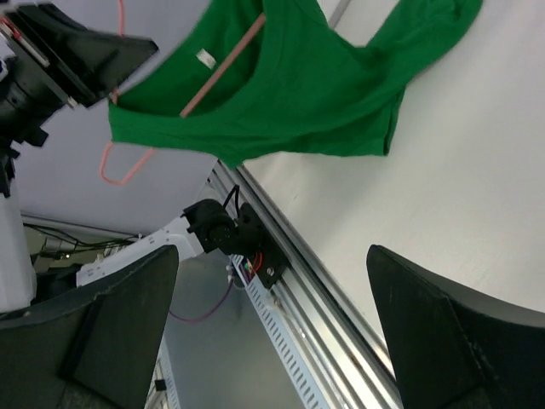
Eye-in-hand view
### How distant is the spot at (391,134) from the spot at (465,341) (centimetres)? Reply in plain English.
44.0 cm

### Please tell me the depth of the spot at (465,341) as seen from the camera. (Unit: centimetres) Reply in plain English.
Around 7.3 cm.

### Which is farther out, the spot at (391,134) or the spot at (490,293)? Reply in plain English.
The spot at (391,134) is the more distant one.

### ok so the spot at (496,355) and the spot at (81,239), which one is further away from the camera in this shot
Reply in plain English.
It's the spot at (81,239).

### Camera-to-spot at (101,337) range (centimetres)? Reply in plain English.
8.4 cm, roughly.

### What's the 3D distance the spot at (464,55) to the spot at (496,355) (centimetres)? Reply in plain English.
46.6 cm or so.

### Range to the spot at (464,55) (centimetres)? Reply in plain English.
Roughly 42.1 cm from the viewpoint.

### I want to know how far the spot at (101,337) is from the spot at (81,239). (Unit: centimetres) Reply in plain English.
They're about 84.1 cm apart.

